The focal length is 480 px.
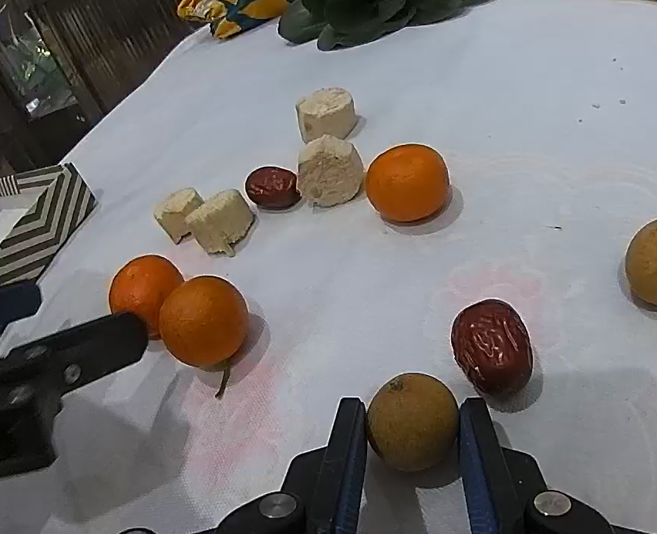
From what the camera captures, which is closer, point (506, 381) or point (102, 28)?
point (506, 381)

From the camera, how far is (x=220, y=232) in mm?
209

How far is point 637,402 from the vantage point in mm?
107

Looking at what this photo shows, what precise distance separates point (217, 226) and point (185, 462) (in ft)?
0.34

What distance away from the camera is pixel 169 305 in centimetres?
15.9

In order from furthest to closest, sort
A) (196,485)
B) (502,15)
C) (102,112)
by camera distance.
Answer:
(102,112), (502,15), (196,485)

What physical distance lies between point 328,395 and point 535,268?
81mm

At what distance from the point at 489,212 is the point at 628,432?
9.9 centimetres

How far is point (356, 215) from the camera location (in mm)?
200

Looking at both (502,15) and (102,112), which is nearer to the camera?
(502,15)

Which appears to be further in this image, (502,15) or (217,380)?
(502,15)

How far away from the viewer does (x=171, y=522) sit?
134 millimetres

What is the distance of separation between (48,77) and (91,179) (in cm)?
161.2

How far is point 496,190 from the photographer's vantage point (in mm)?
182

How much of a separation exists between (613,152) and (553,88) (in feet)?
0.21

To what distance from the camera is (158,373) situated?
0.18 metres

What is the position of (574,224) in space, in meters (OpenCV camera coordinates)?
(0.088, -0.016, 0.156)

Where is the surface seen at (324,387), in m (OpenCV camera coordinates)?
(-0.002, 0.038, 0.149)

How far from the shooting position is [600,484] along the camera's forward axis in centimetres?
9.7

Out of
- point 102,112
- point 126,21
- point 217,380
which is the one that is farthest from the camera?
point 102,112

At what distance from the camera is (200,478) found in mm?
142

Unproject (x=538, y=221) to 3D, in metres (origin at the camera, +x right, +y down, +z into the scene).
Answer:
(0.077, -0.018, 0.163)

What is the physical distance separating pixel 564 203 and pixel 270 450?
138 mm
